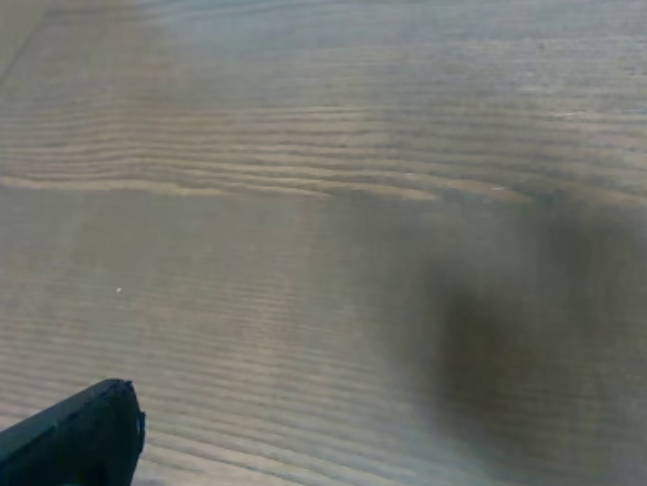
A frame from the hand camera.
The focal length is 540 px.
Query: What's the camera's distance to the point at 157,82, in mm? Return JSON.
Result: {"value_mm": 498}
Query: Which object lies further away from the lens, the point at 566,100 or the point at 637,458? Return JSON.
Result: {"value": "point at 566,100"}
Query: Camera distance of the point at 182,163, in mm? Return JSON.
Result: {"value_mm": 440}
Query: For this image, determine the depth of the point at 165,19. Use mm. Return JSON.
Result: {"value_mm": 541}
